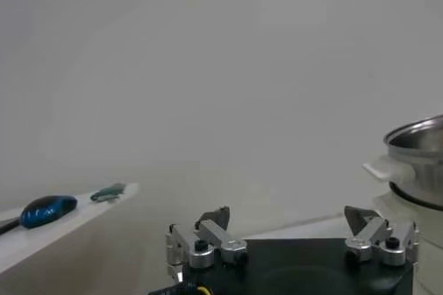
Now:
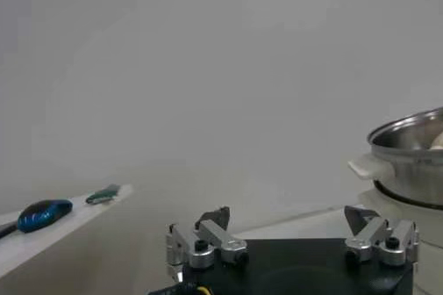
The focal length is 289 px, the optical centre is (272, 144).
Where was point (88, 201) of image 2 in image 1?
[93, 198]
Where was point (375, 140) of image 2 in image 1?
[393, 142]
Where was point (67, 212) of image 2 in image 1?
[72, 209]
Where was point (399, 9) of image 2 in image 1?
[415, 11]
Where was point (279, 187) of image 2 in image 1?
[287, 190]
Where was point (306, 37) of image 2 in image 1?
[319, 38]
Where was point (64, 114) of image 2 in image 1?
[72, 110]
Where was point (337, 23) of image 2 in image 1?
[351, 24]
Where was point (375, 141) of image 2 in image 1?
[392, 143]
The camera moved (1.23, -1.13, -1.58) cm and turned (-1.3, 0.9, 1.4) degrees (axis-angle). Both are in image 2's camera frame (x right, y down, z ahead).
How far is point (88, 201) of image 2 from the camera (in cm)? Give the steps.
Match in image 1: (93, 198)
Lens distortion: small
Corrected for the turn = (93, 198) rotated by (1.3, -0.9, -1.4) degrees = (89, 196)
Parallax in y = 196 - 201 = -5 px, too small to triangulate
Depth ~ 52.8 cm
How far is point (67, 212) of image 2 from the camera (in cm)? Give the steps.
Match in image 1: (72, 209)
Lens distortion: small
Corrected for the turn = (72, 209) rotated by (1.3, -0.9, -1.4) degrees = (68, 208)
Parallax in y = 208 - 212 = -4 px, too small to triangulate
Depth ~ 49.9 cm
